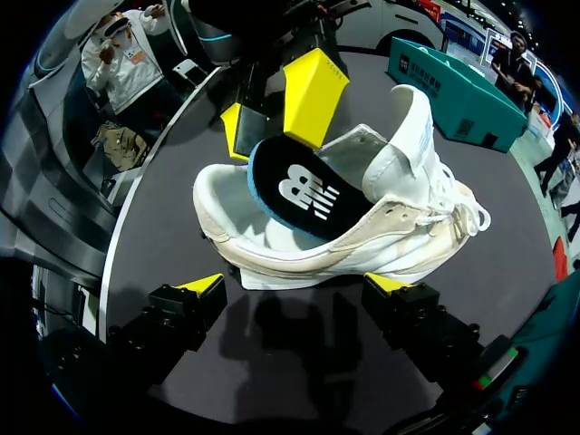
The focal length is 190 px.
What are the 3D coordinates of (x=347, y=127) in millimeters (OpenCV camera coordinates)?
(92, -140, 301)

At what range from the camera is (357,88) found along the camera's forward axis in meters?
0.389

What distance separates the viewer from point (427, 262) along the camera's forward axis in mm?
137

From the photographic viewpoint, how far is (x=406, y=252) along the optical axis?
12.8cm

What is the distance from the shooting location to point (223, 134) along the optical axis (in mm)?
323

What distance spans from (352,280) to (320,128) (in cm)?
15.3

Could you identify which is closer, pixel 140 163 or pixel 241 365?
pixel 241 365

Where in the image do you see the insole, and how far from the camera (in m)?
(304, 195), 0.112 m

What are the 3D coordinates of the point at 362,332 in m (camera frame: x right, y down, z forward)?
(0.065, 0.119, 0.149)

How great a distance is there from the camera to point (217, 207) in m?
0.104

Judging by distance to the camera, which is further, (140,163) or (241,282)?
(140,163)

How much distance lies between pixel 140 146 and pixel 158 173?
1.418 meters

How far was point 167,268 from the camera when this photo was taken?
198mm

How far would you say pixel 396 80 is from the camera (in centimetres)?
42.5

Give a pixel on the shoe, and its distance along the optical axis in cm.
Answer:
[389, 232], 10.2 cm

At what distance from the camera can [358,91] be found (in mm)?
378

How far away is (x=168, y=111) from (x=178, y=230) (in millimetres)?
1047

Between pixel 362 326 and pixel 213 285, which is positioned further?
pixel 362 326

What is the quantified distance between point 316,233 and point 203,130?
0.352m
